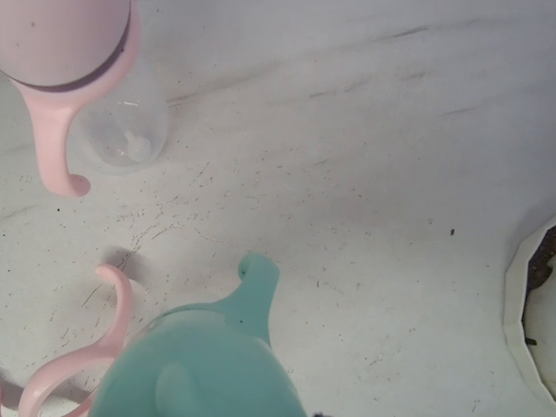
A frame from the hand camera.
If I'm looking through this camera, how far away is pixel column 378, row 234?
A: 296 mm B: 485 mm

A

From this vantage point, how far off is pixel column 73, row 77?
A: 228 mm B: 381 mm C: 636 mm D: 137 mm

D

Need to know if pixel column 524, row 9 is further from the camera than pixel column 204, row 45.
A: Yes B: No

A

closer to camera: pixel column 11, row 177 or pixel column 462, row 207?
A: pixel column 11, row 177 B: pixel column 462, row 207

A

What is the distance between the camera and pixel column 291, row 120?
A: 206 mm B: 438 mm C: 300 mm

C

